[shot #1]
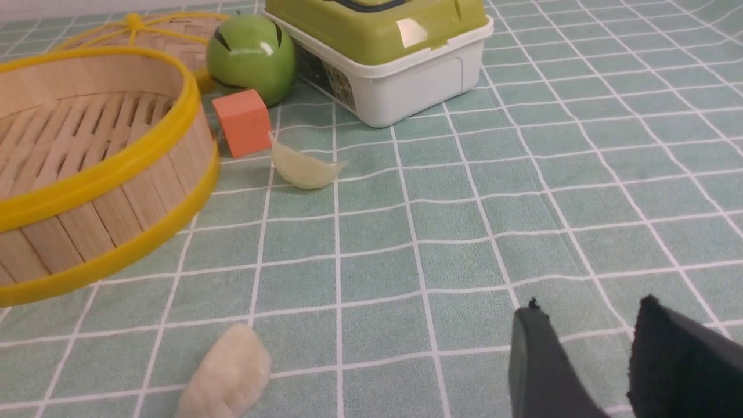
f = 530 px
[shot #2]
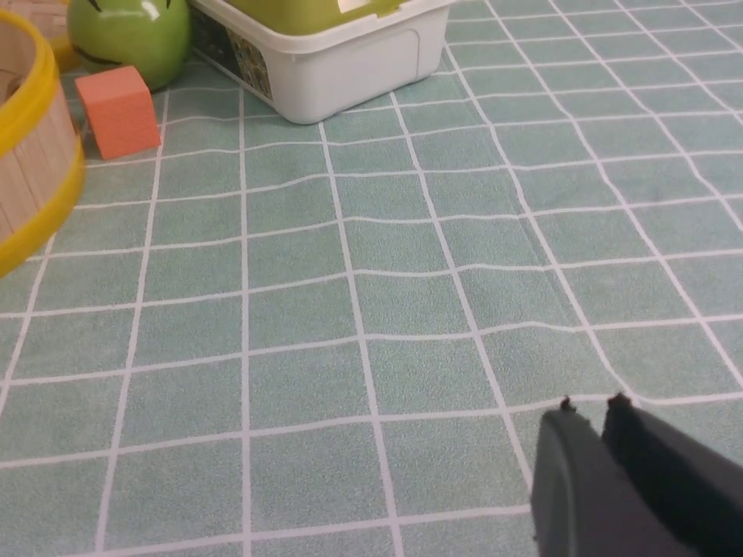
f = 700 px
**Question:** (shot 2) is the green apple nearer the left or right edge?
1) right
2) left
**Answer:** 2

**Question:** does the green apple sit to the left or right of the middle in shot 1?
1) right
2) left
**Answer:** 2

